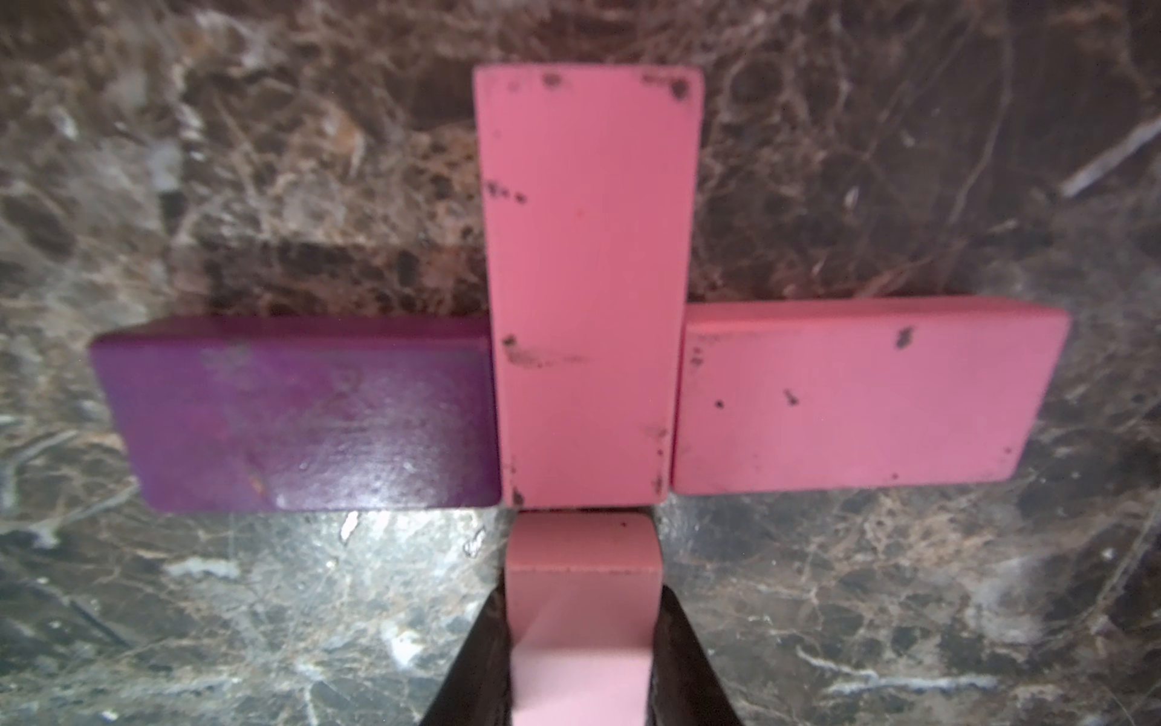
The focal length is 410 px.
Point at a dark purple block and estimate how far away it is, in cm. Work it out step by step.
Position in the image: (276, 414)
Edges: (113, 415), (494, 412)
Apparent span = sqrt((494 - 113)^2 + (415 - 412)^2) = 381 px
True span ≈ 5.9 cm
Distance = focal length * true span / apparent span = 410 * 5.9 / 381 = 6.3 cm
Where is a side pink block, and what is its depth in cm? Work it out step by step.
Position in the image: (832, 394)
Edges: (679, 399), (1045, 389)
Apparent span = sqrt((1045 - 679)^2 + (399 - 389)^2) = 366 px
True span ≈ 6.1 cm
Distance = focal length * true span / apparent span = 410 * 6.1 / 366 = 6.8 cm
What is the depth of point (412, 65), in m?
0.062
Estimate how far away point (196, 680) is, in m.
0.102
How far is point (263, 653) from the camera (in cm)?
10.0
